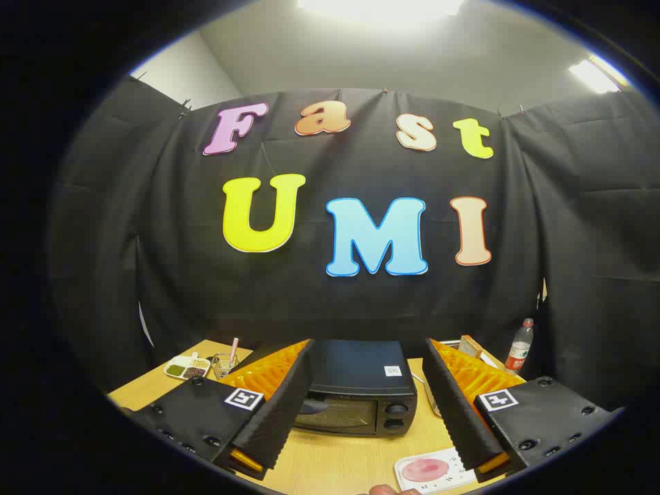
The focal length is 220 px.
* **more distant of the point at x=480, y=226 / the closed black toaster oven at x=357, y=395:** point at x=480, y=226
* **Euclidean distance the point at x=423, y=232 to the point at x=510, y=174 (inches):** 21.0
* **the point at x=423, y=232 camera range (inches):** 28.2
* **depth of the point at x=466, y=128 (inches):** 29.0
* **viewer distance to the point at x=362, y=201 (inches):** 29.1
